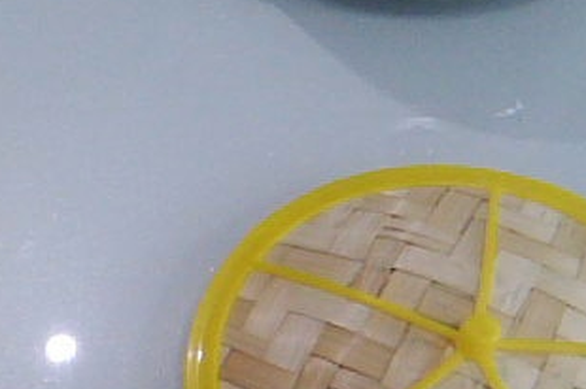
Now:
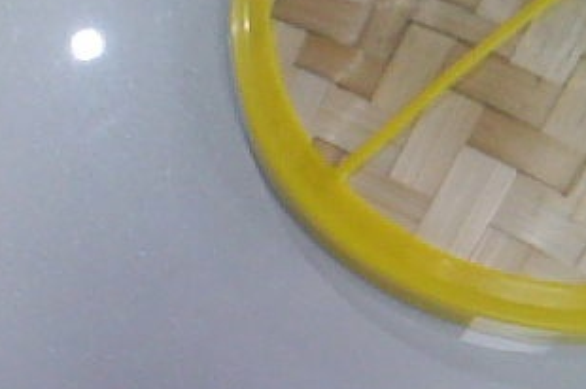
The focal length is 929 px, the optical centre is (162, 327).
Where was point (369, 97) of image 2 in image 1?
out of view
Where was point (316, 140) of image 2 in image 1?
out of view
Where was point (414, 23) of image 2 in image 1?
out of view
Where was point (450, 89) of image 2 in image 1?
out of view
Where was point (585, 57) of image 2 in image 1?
out of view
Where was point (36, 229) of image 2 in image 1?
out of view
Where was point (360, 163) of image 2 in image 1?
out of view
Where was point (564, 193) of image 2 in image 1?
out of view
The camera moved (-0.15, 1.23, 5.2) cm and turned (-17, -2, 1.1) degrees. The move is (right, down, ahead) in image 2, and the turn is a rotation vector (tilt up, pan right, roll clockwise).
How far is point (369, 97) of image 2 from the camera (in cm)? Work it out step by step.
In image 1: out of view, so can't triangulate
Estimated depth ≈ 28.8 cm
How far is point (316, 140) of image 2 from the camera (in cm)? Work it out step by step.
In image 1: out of view, so can't triangulate
Estimated depth ≈ 29.1 cm
